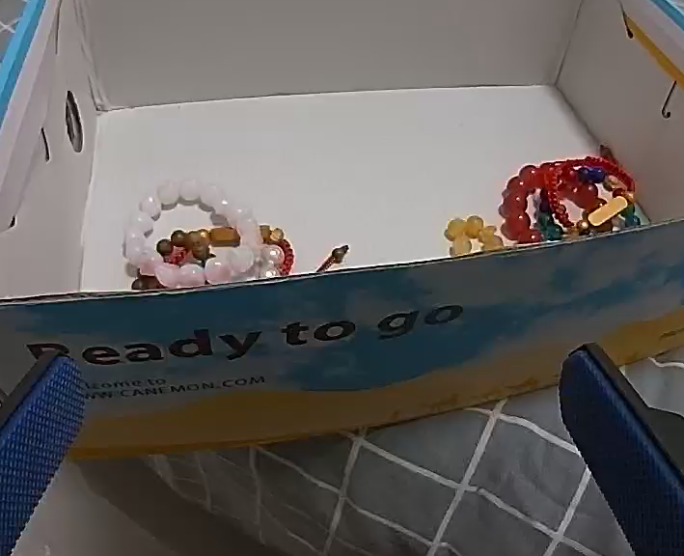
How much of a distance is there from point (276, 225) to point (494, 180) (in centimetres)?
13.1

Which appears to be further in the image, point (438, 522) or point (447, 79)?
point (447, 79)

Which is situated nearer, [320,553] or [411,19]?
[320,553]

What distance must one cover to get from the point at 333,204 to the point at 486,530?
0.181 meters

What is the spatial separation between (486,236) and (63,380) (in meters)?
0.239

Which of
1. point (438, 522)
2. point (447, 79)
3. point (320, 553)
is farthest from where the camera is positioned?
point (447, 79)

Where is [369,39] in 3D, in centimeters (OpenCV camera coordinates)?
(1.8, -14.7, 34.8)

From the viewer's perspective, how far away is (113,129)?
0.335 meters

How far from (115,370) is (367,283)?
78 millimetres

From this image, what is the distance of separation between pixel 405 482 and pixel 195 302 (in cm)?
14.9

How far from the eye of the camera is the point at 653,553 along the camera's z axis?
0.073m

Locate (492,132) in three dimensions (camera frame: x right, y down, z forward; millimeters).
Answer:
(97, -91, 364)

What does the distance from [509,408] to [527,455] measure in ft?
0.072

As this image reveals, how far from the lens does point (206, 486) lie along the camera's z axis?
0.354 m

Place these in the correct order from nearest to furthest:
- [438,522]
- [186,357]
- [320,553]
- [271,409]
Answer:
1. [186,357]
2. [271,409]
3. [438,522]
4. [320,553]

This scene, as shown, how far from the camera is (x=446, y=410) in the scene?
0.809 ft

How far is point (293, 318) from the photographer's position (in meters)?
0.156

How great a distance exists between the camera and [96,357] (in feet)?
0.509

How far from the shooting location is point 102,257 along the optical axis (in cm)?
27.8

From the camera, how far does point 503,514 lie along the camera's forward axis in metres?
0.234

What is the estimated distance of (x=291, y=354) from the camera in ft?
0.571

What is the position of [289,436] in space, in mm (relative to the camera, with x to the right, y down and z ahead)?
(-21, 65, 235)

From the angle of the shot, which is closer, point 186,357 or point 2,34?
point 186,357
